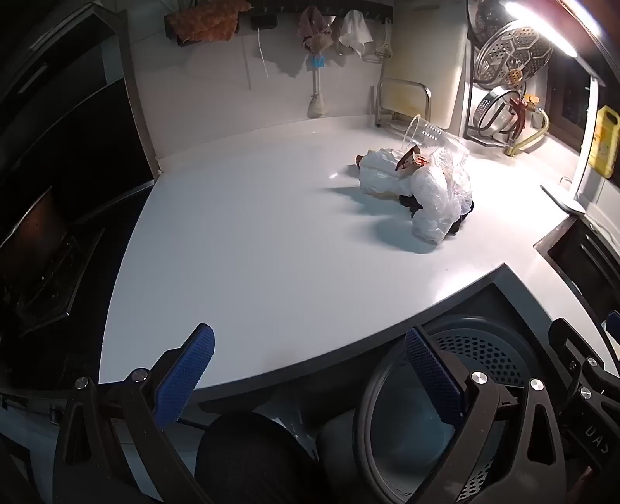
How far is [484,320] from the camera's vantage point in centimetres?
24.0

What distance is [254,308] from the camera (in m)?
0.211

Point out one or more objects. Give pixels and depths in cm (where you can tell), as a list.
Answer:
- dark stove (80, 270)
- white counter (252, 248): 27.0 cm

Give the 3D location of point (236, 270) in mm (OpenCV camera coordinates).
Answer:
(-78, 12, 246)

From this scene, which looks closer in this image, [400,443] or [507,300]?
[507,300]

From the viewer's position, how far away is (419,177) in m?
0.242

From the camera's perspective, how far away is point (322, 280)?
23.0 centimetres

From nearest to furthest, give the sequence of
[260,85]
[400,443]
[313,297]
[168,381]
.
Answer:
[168,381], [313,297], [400,443], [260,85]

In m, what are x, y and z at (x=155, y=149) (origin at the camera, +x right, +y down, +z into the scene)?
(-0.411, -0.294, 0.485)

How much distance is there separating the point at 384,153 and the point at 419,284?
193mm

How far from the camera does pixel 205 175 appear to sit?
0.449 metres

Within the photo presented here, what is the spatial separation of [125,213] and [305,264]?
0.422 meters

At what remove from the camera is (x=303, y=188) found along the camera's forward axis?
36.3 centimetres

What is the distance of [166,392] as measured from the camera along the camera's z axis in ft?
0.205

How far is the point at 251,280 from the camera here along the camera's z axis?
0.773ft

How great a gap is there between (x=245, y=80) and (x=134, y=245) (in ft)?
1.560

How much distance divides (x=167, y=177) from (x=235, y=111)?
0.801 feet

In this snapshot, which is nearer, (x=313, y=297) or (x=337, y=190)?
(x=313, y=297)
